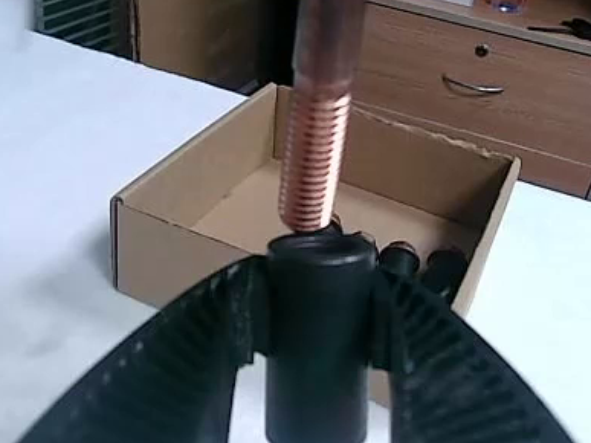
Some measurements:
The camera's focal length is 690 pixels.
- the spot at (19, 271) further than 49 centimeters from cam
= No.
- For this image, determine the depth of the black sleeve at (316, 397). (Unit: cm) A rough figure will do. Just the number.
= 13
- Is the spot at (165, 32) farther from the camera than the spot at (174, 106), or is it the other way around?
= spot at (165, 32)
